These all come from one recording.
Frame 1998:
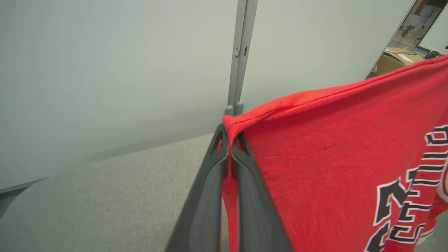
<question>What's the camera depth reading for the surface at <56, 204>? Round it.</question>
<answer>30cm</answer>
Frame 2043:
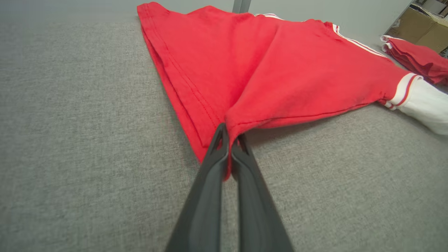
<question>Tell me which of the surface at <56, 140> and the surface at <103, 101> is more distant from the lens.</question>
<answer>The surface at <103, 101></answer>
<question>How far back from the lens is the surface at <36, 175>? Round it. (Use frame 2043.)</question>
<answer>10cm</answer>
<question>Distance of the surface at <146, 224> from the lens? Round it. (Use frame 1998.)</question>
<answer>30cm</answer>
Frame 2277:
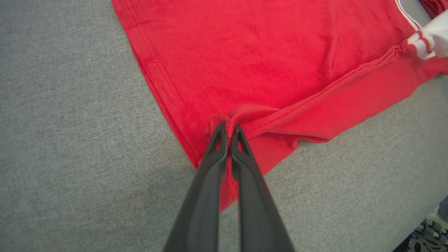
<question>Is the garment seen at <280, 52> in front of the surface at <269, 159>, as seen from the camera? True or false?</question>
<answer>False</answer>
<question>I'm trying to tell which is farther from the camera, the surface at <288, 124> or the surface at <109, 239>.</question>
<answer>The surface at <288, 124></answer>
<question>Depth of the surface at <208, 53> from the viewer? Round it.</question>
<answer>17cm</answer>
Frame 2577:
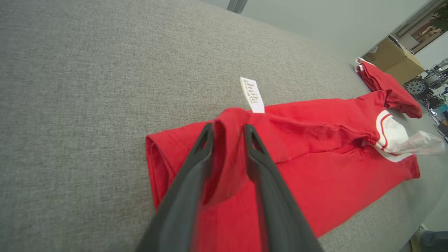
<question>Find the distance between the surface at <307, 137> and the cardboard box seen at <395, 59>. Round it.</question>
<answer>119cm</answer>
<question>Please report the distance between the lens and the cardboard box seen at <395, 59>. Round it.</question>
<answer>91cm</answer>
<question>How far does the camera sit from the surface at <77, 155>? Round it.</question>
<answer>11cm</answer>
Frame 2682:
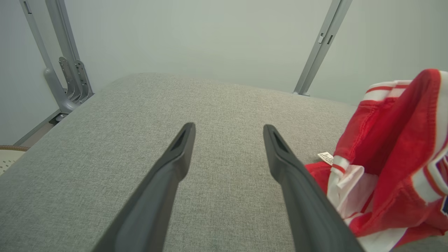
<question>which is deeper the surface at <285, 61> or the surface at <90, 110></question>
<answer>The surface at <285, 61></answer>
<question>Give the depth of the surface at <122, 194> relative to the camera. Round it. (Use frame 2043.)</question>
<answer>11cm</answer>
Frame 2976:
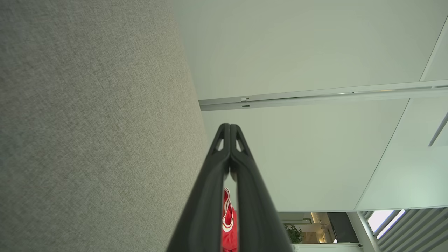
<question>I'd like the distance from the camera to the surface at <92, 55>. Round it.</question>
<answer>15cm</answer>
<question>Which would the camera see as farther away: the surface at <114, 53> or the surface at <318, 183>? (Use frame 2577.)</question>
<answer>The surface at <318, 183></answer>
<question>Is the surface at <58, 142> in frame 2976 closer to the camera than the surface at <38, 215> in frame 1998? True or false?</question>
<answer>True</answer>
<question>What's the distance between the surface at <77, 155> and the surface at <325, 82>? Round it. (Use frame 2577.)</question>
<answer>36cm</answer>
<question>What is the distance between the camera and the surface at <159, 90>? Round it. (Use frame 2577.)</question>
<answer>16cm</answer>
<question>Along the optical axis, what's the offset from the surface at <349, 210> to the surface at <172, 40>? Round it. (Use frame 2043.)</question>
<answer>8cm</answer>
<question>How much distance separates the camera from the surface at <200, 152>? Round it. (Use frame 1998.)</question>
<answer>42cm</answer>
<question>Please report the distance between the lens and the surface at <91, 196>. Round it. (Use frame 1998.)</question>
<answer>32cm</answer>
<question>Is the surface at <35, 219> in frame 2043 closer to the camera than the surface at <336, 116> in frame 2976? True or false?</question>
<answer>True</answer>
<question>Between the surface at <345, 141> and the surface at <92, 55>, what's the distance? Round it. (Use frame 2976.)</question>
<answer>104cm</answer>
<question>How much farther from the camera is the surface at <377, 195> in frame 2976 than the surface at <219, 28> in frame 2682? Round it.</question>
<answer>47cm</answer>
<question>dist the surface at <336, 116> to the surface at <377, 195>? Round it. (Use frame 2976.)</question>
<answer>76cm</answer>
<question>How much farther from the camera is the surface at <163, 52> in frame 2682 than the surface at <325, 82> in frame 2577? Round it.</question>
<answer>35cm</answer>
